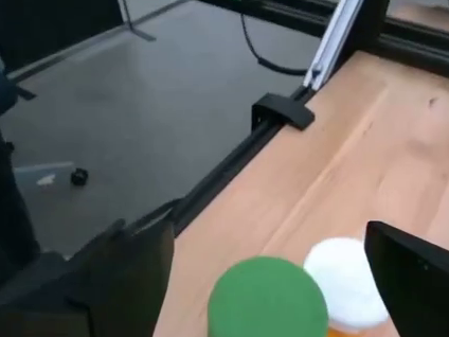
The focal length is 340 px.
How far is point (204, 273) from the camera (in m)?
0.234
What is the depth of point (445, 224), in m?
0.260
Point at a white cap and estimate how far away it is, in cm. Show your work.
Pixel: (336, 262)
Endpoints: (327, 239), (360, 329)
Apparent size = √((360 − 327)² + (329 − 239)²) = 96 px
Actual size ≈ 4.2 cm
Distance from the camera = focal length × actual size ÷ apparent size = 340 × 4.2 ÷ 96 = 14.9 cm
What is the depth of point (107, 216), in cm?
121.0
